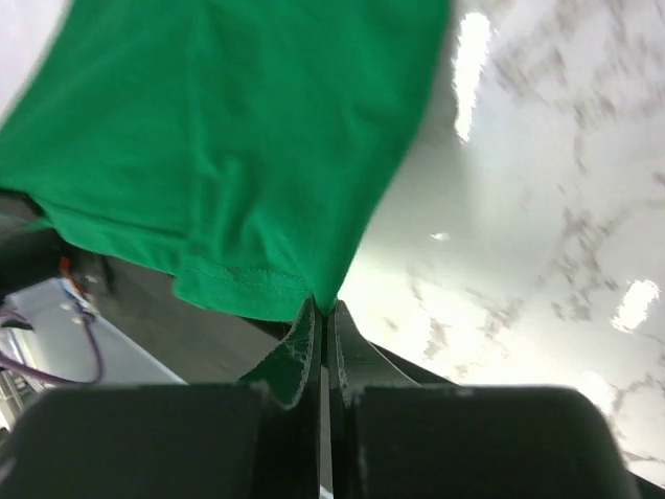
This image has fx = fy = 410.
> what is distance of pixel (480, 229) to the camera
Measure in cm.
around 15.7 cm
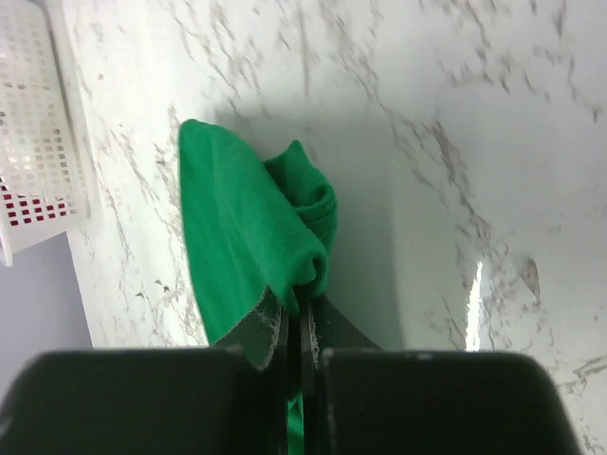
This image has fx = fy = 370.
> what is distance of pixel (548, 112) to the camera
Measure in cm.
around 13.0 cm
